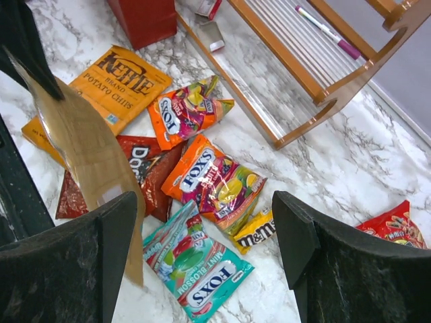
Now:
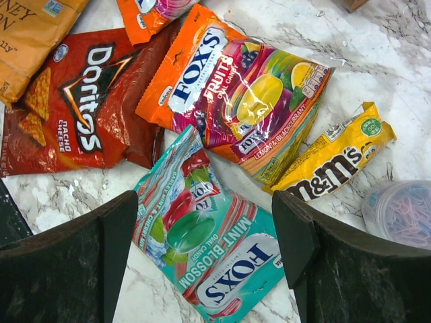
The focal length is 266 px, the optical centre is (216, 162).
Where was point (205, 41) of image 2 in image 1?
[203, 155]
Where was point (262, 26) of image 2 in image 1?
[232, 149]
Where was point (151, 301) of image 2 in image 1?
[154, 306]
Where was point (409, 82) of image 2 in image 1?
[302, 188]
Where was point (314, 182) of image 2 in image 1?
[254, 235]
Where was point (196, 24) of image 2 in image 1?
[198, 144]
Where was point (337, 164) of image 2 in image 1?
[266, 227]
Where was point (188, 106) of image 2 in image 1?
[191, 189]
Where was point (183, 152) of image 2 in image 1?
[187, 214]
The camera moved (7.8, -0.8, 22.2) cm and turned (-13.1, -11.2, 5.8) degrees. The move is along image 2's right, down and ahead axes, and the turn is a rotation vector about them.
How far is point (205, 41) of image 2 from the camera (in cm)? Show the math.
In image 1: (203, 155)
Lens distortion: small
With the camera's turn undone = (203, 155) rotated by (13.1, 11.2, -5.8) degrees = (252, 91)
Shift in y = 91 - 41 = 50 px
Pixels from centre = 91 - 162 = -71 px
Depth = (focal length × move down - pixels from centre × move ahead) / shift = (266 × (-0.8) - (-71) × 22.2) / 50 = (-212.8 - (-1576.2)) / 50 = 1363.4 / 50 = 27.3 cm
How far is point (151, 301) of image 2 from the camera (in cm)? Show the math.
In image 1: (154, 306)
Lens distortion: small
With the camera's turn undone = (154, 306) rotated by (13.1, 11.2, -5.8) degrees = (221, 235)
Shift in x = 221 - 151 = 70 px
Pixels from centre = 221 - 216 = 5 px
Depth = (focal length × move right - pixels from centre × move ahead) / shift = (266 × 7.8 - 5 × 22.2) / 70 = (2074.8 - 111) / 70 = 1963.8 / 70 = 28.1 cm
